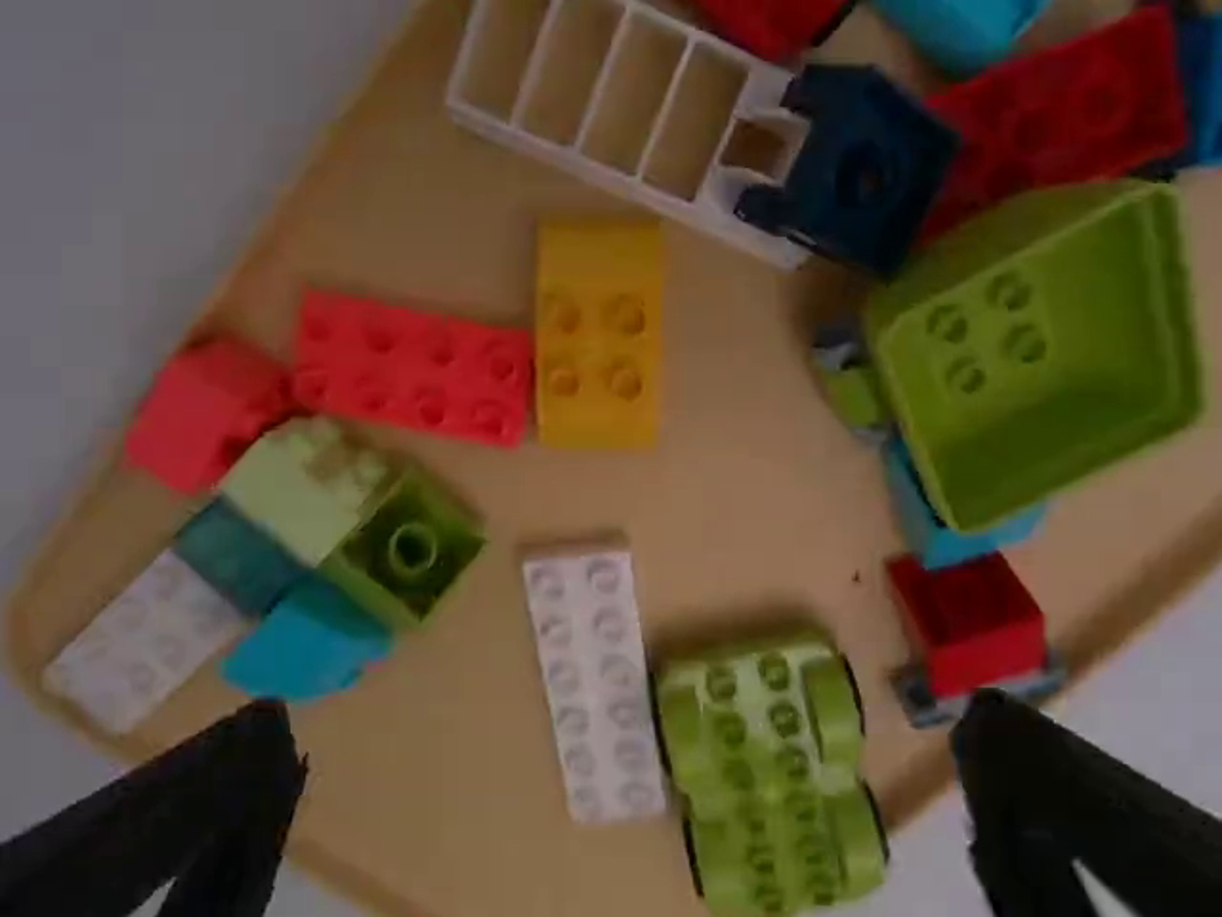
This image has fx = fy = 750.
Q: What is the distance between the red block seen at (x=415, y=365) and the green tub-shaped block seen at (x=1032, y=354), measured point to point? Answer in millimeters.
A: 155 millimeters
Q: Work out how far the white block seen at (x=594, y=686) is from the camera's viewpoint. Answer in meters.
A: 0.236 meters
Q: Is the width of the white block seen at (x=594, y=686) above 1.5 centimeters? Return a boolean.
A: true
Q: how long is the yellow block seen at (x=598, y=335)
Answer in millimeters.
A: 60 millimeters
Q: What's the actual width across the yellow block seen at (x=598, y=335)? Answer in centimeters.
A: 3.3 centimeters
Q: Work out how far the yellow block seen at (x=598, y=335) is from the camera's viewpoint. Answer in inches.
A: 7.5 inches
